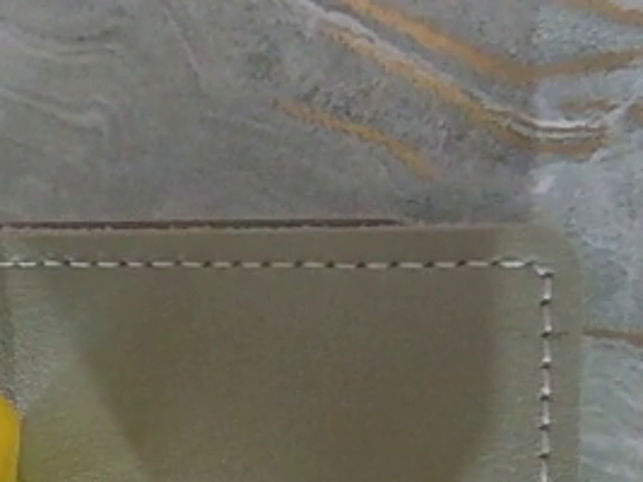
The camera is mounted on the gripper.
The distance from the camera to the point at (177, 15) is 10.3 centimetres.
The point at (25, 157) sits 11.1 centimetres from the camera.
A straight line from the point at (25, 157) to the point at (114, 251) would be 2.1 centimetres long.
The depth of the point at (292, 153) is 10.3 centimetres.
